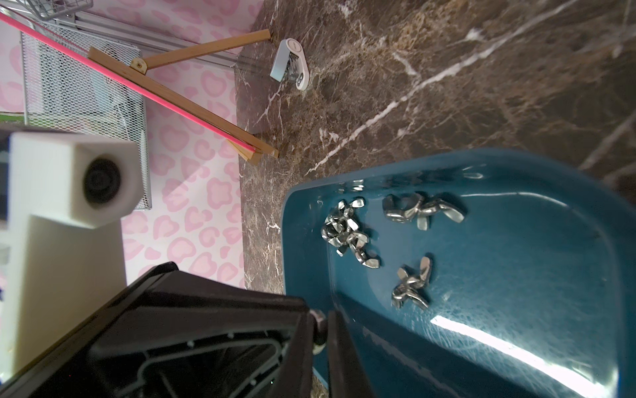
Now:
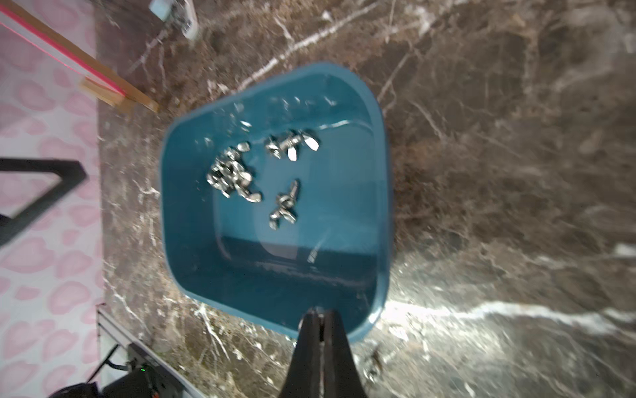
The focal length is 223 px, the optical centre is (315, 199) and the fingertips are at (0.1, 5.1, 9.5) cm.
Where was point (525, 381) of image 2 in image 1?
out of view
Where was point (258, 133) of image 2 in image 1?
[374, 191]
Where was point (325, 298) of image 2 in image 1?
out of view
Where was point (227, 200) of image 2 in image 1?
[341, 258]
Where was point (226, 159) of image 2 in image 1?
[338, 213]
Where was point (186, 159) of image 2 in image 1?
[301, 217]
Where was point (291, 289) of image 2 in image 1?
[416, 390]
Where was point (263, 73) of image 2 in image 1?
[378, 119]
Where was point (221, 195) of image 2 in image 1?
[335, 252]
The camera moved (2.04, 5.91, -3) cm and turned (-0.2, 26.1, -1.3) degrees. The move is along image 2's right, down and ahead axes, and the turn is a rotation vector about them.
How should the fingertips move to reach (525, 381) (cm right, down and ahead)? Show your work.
In image 1: out of view, so can't triangulate
Estimated depth: about 14.0 cm
Right of the camera: about 13.3 cm
Down from the camera: about 10.7 cm
Offset = (right, down, depth) - fingertips = (13.3, 10.7, 14.0) - (0.1, 5.1, 9.5) = (13.2, 5.6, 4.5) cm
Between the fingers? no
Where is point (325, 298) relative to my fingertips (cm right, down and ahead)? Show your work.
In image 1: out of view, so can't triangulate
Estimated depth: about 18.9 cm
Right of the camera: about 0.8 cm
Down from the camera: about 7.8 cm
Offset = (right, down, depth) - fingertips = (0.8, 7.8, 18.9) - (0.1, 5.1, 9.5) = (0.7, 2.7, 9.4) cm
Between the fingers? no
